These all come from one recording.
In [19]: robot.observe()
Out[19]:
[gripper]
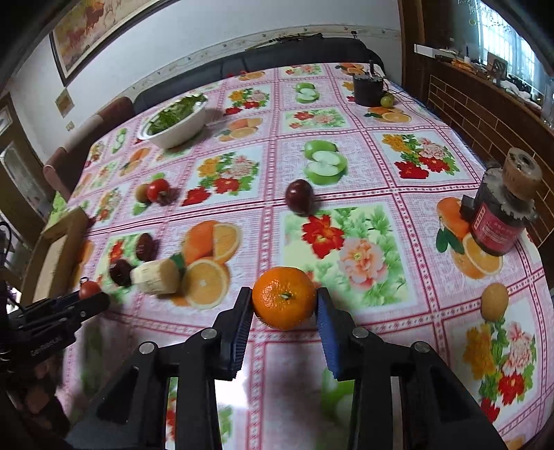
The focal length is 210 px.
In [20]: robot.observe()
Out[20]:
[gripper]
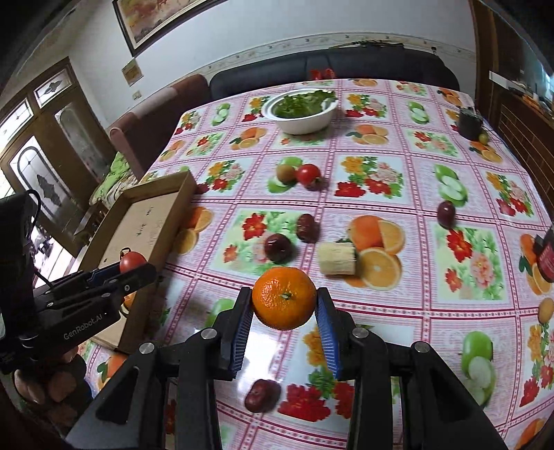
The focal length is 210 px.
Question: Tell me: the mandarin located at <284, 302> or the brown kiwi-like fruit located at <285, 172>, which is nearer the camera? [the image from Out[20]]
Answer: The mandarin

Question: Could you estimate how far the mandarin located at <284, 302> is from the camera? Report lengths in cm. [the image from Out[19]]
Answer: 10.0 cm

